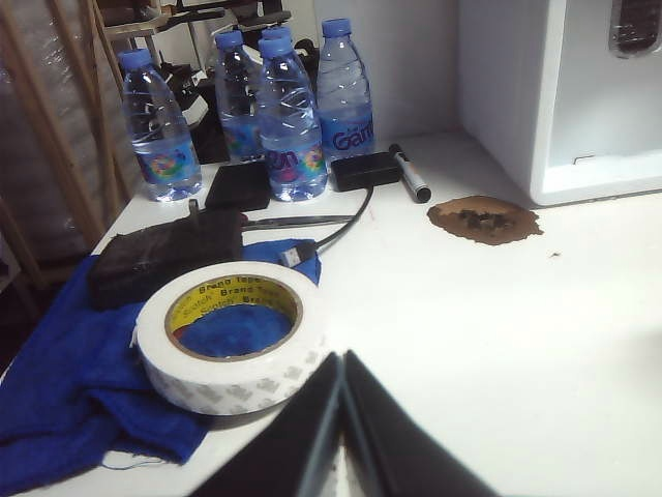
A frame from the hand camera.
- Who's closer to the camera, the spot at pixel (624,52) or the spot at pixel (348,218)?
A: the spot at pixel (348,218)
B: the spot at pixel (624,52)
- B
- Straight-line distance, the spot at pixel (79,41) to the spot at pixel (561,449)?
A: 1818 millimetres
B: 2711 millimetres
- A
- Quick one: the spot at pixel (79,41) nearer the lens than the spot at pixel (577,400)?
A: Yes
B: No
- B
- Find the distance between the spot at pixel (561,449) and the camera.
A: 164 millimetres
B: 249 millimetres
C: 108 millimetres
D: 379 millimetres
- B
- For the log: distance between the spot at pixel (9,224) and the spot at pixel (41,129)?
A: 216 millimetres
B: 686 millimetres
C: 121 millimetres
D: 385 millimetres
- D
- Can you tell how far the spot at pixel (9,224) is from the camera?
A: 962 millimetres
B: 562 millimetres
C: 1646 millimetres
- C
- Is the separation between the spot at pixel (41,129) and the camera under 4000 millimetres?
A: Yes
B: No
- A
